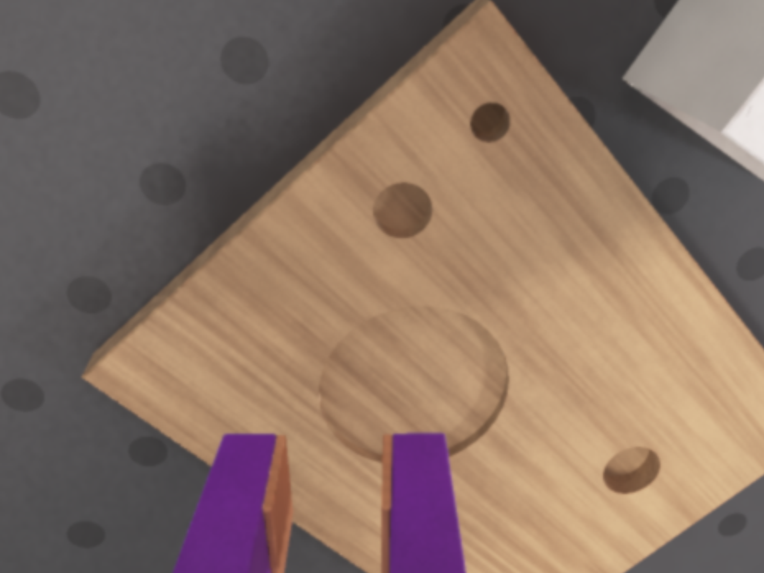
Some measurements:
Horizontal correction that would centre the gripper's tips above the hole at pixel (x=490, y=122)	6cm
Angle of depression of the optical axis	62°
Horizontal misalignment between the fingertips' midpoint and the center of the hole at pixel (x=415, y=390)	3cm
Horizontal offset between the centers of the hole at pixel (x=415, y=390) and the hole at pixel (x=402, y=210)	5cm
